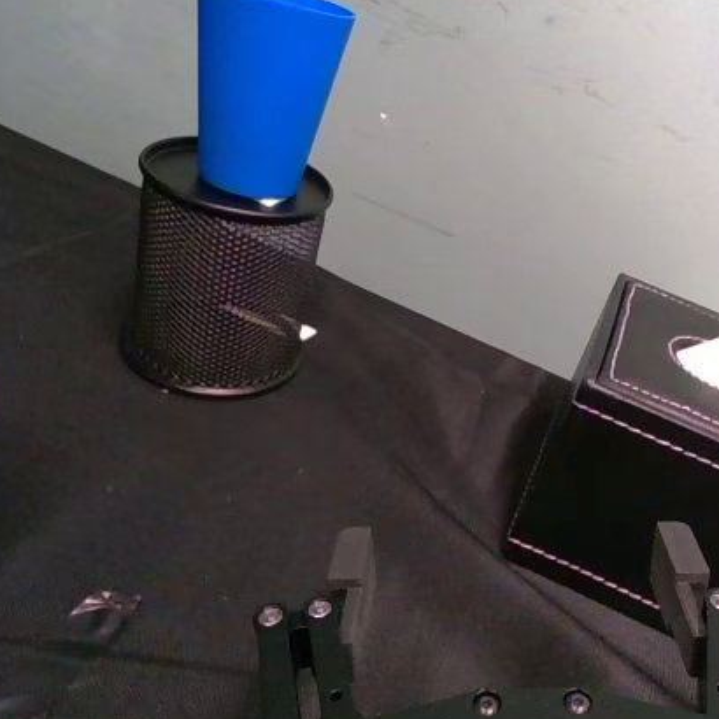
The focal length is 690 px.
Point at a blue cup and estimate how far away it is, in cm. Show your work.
Position in the image: (272, 39)
Endpoints: (199, 71), (323, 109)
Size in pixels = √((323 − 199)² + (109 − 71)²) = 130 px
Real size ≈ 5.0 cm
Distance = focal length × real size ÷ size in pixels = 690 × 5.0 ÷ 130 = 26.5 cm
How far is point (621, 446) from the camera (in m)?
0.256
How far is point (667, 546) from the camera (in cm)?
15.2
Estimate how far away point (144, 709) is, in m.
0.198
